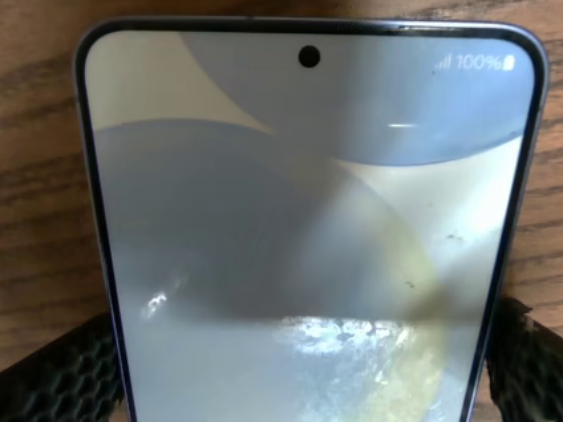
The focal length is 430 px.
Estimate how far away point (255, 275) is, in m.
0.082
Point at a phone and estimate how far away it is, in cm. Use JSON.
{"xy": [308, 145], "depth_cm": 7.3}
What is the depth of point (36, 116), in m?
0.080
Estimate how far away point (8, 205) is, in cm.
8.6
